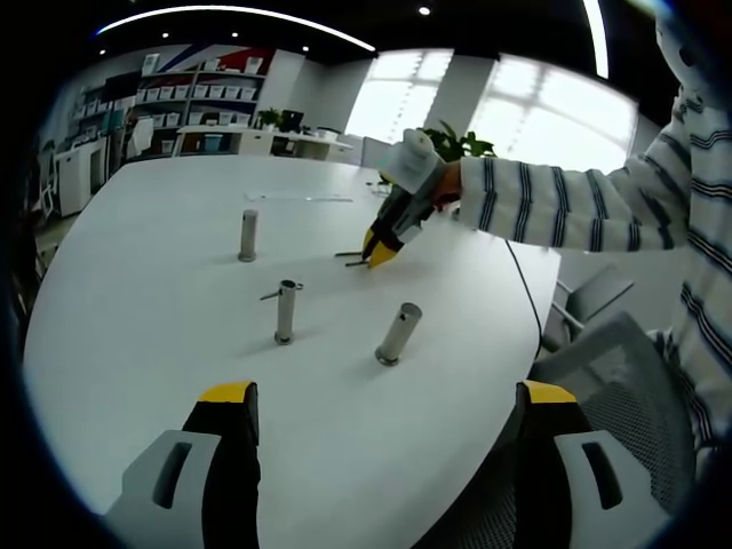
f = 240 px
line length point (x=241, y=319) to point (x=523, y=334) (cm)	41.1
greater camera distance (point (x=294, y=134), point (x=358, y=381))	point (x=294, y=134)
distance from camera to point (x=523, y=334) (cm)	35.9
closest to lens, point (x=241, y=319) or point (x=312, y=167)	point (x=241, y=319)
distance from camera to point (x=559, y=297) (cm)	147.3
range to point (x=378, y=81) (cm)	302.2
